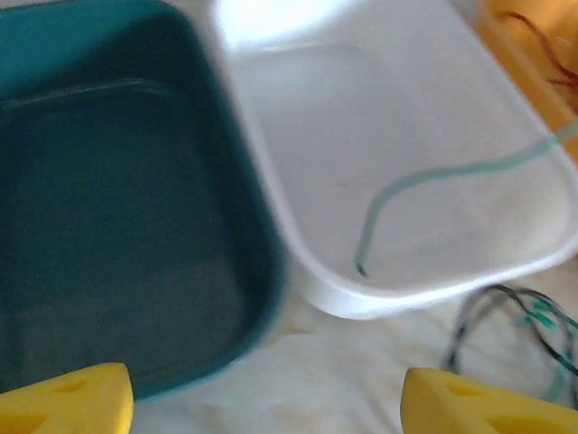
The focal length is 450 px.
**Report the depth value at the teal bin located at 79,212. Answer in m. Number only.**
0.260

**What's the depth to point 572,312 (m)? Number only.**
0.270

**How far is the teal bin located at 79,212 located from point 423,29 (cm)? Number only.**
26.7

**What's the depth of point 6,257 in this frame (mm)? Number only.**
240

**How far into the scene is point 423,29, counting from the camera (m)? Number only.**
0.326

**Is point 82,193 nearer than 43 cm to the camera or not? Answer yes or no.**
Yes.

